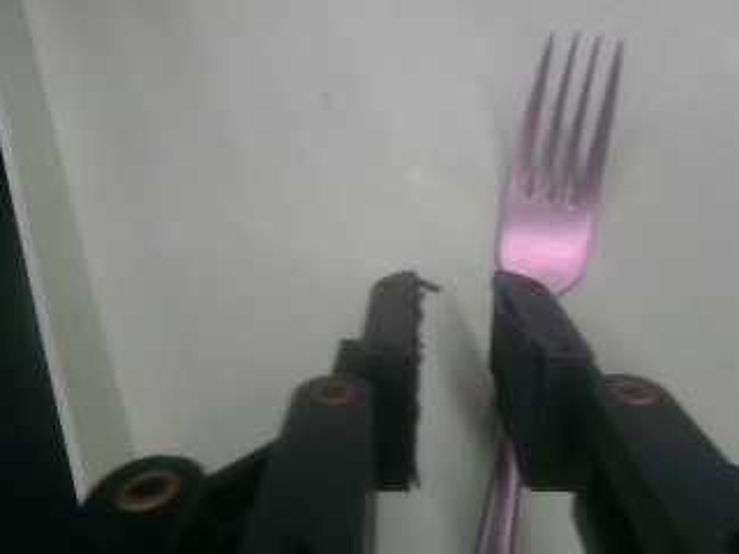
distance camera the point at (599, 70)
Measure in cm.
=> 13.9 centimeters
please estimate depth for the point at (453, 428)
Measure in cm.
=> 12.4 centimeters
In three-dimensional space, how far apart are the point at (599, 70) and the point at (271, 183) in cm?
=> 10.0 centimeters
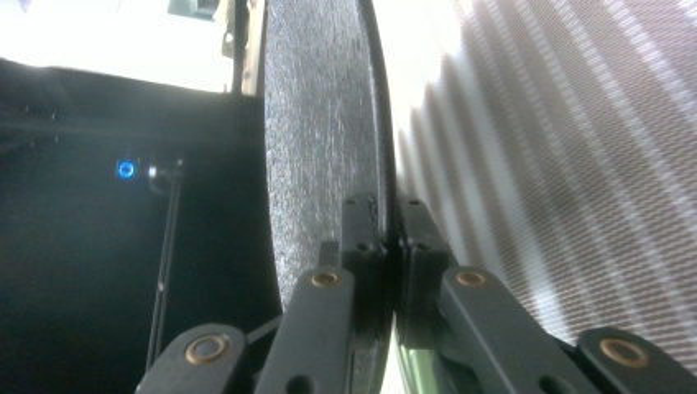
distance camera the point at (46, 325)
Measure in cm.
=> 135.5 centimeters
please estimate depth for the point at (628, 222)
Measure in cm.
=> 11.0 centimeters
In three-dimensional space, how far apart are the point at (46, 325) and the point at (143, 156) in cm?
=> 76.7 centimeters
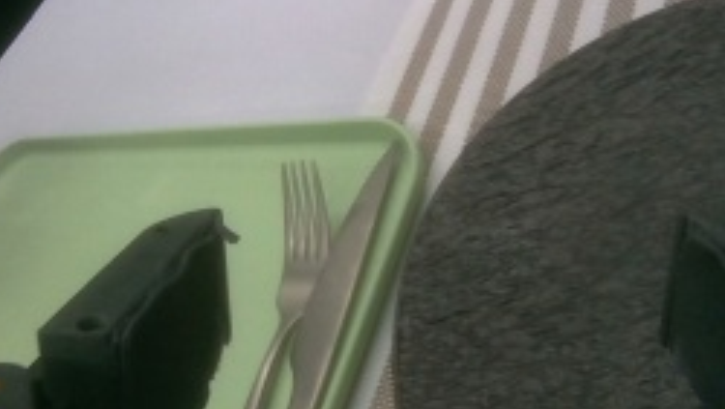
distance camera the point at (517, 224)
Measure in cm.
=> 20.3 centimeters
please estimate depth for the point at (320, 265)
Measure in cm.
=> 25.8 centimeters
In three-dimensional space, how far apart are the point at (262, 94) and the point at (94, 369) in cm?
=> 29.9 centimeters
